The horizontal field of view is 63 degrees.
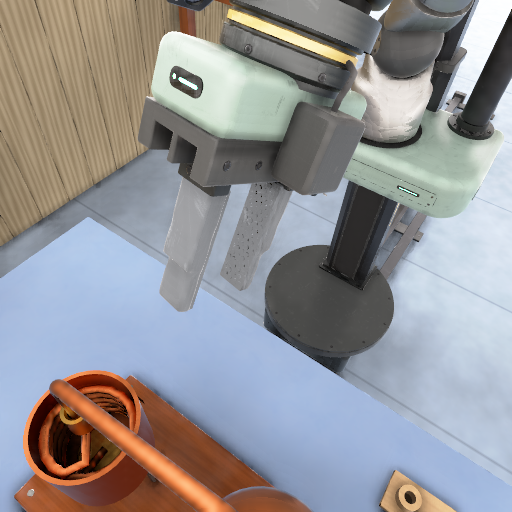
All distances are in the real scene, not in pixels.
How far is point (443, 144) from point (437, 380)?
0.93 metres

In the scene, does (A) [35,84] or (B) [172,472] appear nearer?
(B) [172,472]

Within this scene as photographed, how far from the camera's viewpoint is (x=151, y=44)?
6.048ft

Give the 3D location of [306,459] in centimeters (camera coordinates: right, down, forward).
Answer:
(6.7, 26.9, 54.7)

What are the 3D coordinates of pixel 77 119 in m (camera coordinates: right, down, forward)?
(-0.736, -0.563, 1.708)

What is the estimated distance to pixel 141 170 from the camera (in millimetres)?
2046

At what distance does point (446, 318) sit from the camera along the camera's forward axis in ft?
5.18

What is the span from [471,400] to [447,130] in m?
0.98

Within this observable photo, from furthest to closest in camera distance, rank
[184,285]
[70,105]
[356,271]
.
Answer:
[70,105] > [356,271] > [184,285]

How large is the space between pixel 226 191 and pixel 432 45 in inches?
24.87

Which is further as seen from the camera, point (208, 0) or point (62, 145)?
point (62, 145)

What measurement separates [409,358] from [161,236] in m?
1.09

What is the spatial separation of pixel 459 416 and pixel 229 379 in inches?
41.90

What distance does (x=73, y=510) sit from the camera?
0.48 meters

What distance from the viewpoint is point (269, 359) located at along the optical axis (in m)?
0.64

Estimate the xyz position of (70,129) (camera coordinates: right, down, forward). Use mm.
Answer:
(-763, -520, 1703)

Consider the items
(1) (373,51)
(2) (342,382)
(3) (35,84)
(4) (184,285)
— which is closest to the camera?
(4) (184,285)

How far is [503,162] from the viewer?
2242 mm

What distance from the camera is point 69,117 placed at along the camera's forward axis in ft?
5.49

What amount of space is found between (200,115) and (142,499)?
0.50 m

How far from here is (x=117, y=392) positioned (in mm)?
425

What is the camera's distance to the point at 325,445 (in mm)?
559

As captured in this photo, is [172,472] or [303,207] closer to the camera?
[172,472]
